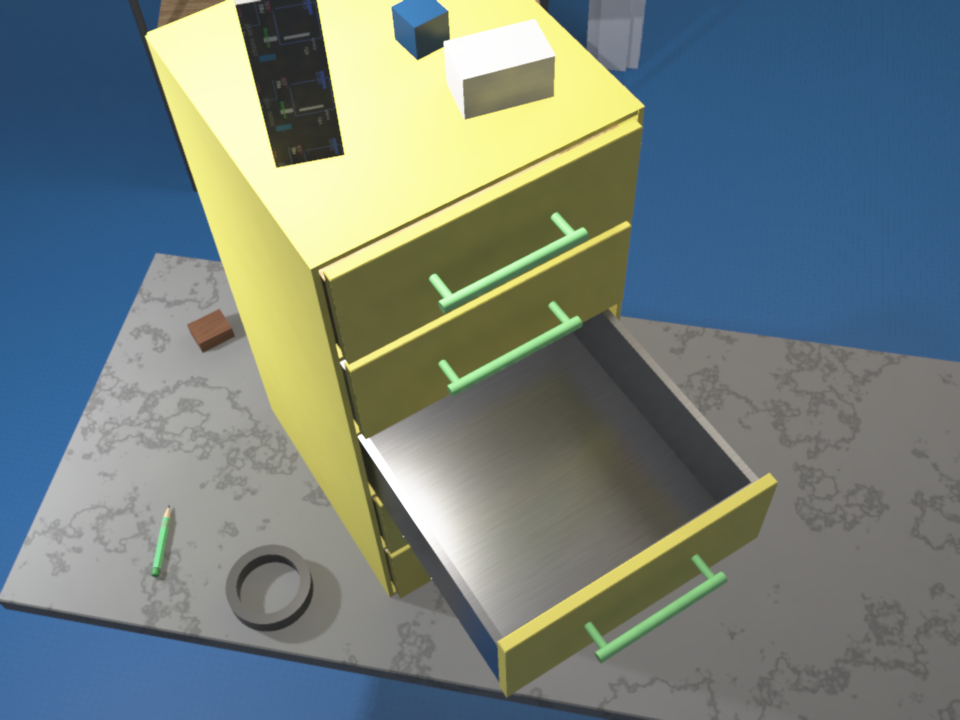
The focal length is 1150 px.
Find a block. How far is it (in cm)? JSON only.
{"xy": [500, 69], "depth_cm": 92.1}
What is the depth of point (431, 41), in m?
0.99
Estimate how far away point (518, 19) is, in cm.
102.2
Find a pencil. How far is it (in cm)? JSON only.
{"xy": [161, 544], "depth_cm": 141.9}
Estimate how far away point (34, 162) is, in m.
2.66
